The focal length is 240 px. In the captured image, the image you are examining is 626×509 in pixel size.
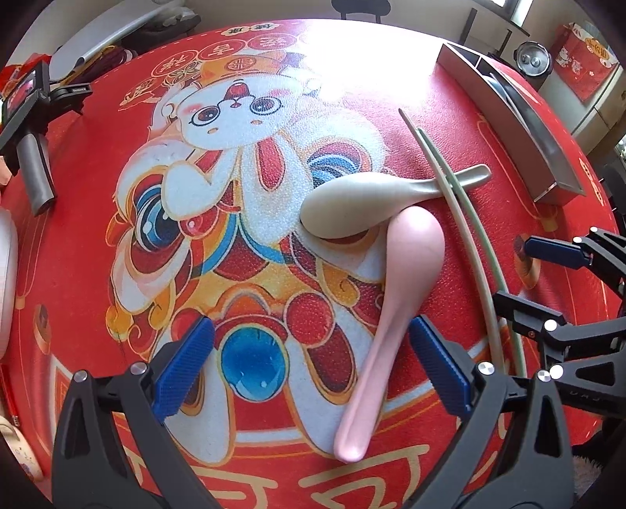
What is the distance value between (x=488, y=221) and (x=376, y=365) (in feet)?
0.445

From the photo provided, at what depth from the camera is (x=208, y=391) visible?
0.336ft

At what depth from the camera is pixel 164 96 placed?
0.188m

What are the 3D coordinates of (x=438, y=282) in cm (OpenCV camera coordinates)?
(7.4, 1.8, 12.9)

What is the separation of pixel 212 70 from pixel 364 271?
278mm

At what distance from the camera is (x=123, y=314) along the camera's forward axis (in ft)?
0.368

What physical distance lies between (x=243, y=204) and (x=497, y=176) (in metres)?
0.217

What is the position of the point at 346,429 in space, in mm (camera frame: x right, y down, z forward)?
(16, 83, 90)

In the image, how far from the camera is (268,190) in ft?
0.477

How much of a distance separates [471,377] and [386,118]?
197 mm

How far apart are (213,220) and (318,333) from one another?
0.292ft

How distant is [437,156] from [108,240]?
249mm

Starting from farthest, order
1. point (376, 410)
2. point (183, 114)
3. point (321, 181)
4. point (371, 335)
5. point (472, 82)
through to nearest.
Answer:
point (472, 82), point (183, 114), point (321, 181), point (371, 335), point (376, 410)

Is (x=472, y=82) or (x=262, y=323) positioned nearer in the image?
(x=262, y=323)

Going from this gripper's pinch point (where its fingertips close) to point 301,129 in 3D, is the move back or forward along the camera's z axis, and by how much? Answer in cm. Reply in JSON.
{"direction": "forward", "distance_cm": 3.6}

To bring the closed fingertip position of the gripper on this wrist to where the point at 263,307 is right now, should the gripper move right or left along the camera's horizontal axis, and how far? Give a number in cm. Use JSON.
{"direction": "left", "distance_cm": 2.5}

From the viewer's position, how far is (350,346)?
11.5 centimetres

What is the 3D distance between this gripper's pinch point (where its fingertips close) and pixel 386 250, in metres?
0.056

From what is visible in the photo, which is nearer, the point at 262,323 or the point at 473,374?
the point at 473,374

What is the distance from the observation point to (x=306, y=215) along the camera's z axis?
0.439ft

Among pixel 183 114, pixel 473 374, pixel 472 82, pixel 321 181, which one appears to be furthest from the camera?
pixel 472 82

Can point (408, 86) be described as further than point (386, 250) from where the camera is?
Yes

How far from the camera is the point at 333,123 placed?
17.1cm

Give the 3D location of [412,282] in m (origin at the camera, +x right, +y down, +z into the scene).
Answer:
(0.049, 0.015, 0.112)

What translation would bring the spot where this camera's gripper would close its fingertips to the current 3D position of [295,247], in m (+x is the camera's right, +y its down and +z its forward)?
(-0.009, -0.037, 0.002)

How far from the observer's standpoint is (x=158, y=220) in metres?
0.135

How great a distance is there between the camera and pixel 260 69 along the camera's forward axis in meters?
0.204
